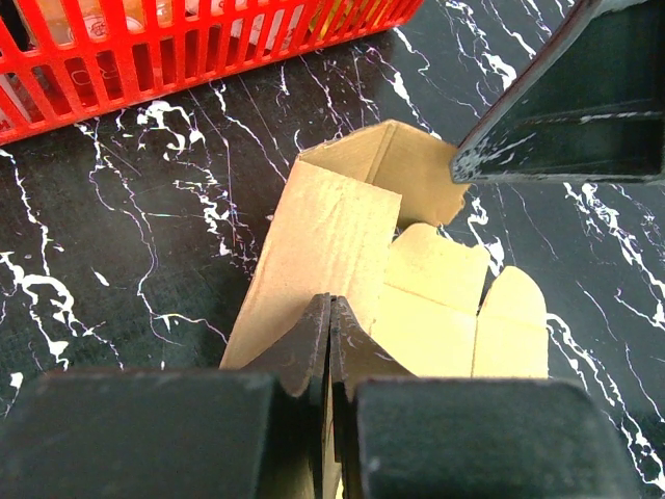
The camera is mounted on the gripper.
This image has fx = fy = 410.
Q: Is the spot at (x=235, y=115) set back farther from the camera than the paper box @ (x=333, y=234)?
A: Yes.
Q: In terms of distance to the camera, which is greater: the spot at (x=283, y=346) or the spot at (x=487, y=167)?
A: The spot at (x=487, y=167).
Q: Guess how far the spot at (x=319, y=58) is from the lens.
A: About 32.2 centimetres.
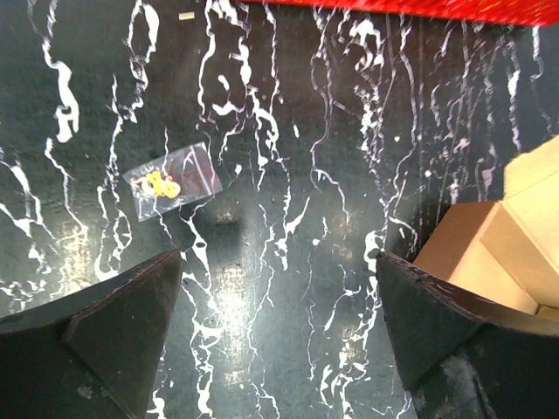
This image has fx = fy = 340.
Q: Is the spot at (x=321, y=282) set back farther from the camera than the spot at (x=131, y=207)?
A: Yes.
Q: In terms of distance to the camera, which is greater: the spot at (x=458, y=247) or the spot at (x=501, y=141)?
A: The spot at (x=501, y=141).
Q: Guess how far the spot at (x=542, y=127) is from the lens.
A: About 38.6 centimetres.
